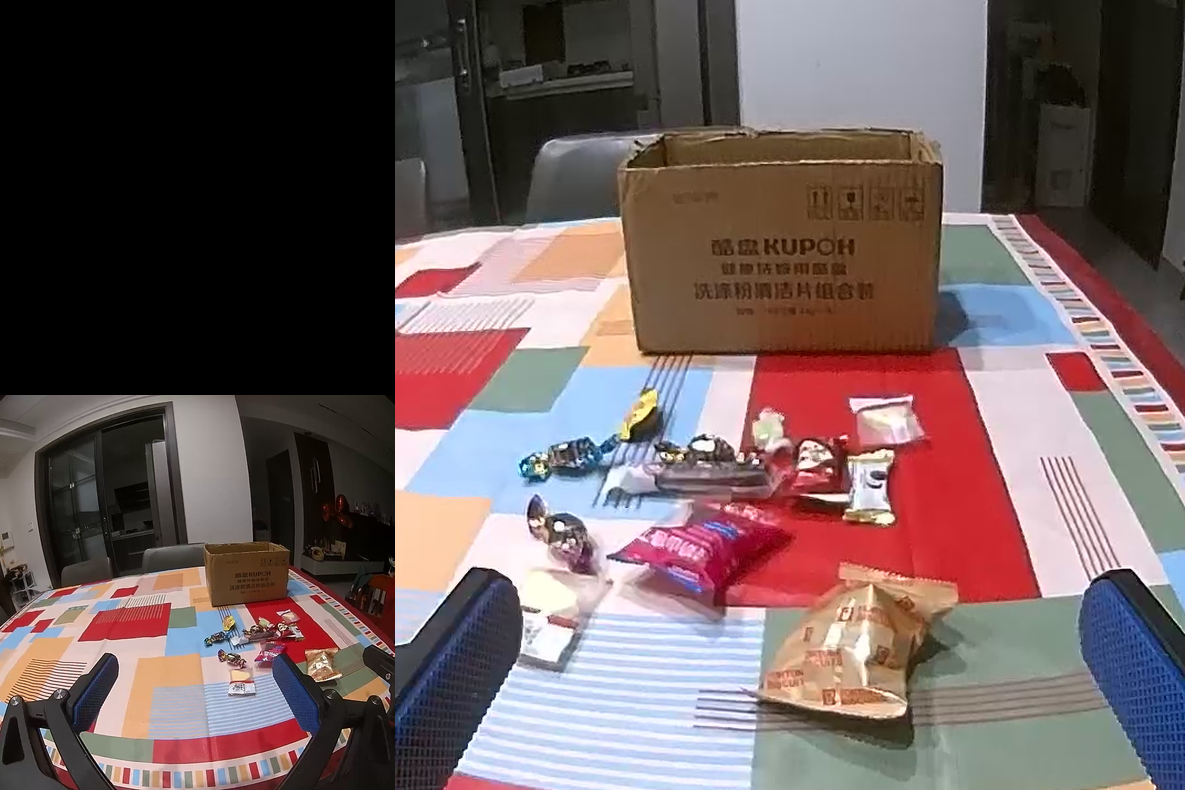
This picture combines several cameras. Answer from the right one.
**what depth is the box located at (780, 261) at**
487 millimetres, roughly.

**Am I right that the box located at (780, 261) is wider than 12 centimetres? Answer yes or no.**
yes

